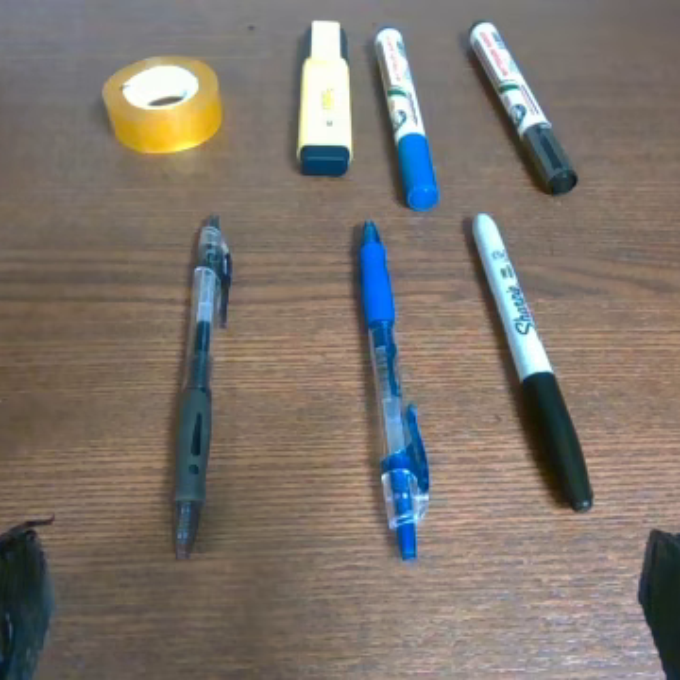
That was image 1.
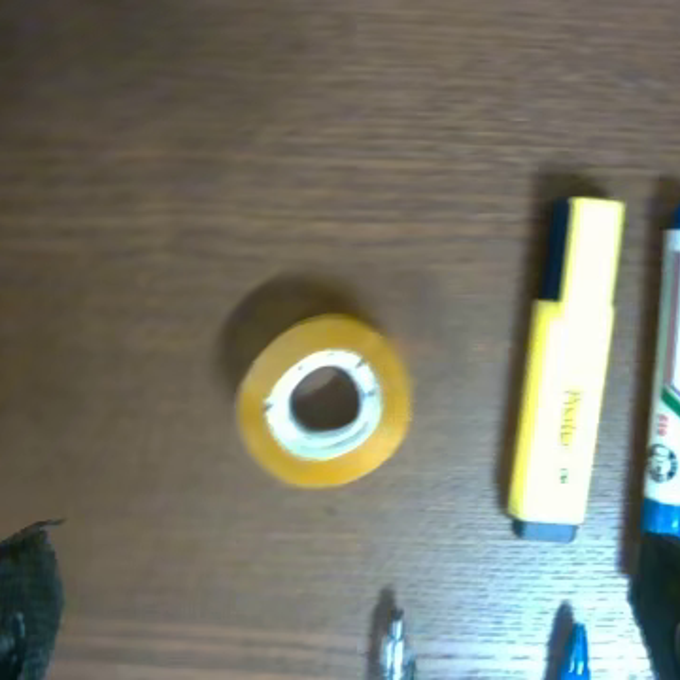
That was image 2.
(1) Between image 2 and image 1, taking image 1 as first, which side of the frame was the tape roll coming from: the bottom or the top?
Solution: The top
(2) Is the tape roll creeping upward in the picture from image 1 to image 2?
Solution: No
